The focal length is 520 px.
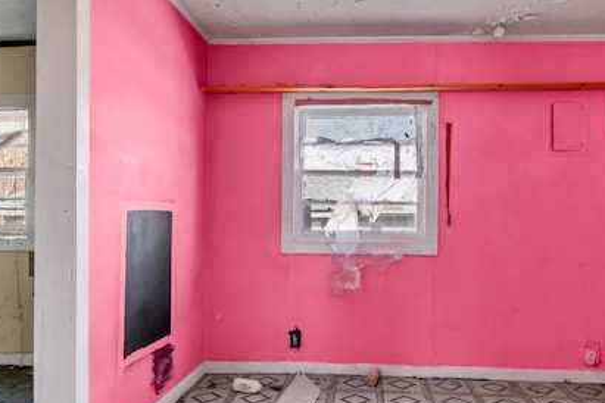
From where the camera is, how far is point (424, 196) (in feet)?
12.3

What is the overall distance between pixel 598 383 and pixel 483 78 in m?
2.26

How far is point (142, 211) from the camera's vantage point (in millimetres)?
2668

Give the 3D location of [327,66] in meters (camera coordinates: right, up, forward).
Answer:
(0.18, 0.96, 3.88)

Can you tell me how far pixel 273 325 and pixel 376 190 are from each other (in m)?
1.24

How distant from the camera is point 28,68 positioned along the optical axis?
394 cm

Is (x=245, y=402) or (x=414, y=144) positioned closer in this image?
(x=245, y=402)

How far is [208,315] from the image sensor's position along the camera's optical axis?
380 centimetres

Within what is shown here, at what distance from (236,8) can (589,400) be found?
3.28 meters

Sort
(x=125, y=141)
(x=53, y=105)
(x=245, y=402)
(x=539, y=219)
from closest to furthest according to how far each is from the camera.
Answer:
(x=53, y=105), (x=125, y=141), (x=245, y=402), (x=539, y=219)

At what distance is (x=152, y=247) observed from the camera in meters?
2.79

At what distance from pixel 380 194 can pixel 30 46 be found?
9.28 feet

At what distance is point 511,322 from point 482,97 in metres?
1.59

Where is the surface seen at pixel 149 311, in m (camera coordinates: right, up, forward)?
(-0.82, -0.59, 2.74)

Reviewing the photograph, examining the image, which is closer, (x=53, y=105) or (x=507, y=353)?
(x=53, y=105)

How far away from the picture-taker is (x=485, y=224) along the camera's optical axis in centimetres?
373

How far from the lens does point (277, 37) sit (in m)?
3.87

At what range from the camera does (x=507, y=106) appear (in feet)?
12.4

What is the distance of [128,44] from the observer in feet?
8.36

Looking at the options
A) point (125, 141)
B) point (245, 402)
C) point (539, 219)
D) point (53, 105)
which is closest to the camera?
point (53, 105)

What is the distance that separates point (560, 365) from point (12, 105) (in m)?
4.39

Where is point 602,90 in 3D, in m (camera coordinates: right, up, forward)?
(2.04, 0.75, 3.72)

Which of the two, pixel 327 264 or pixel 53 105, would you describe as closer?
pixel 53 105
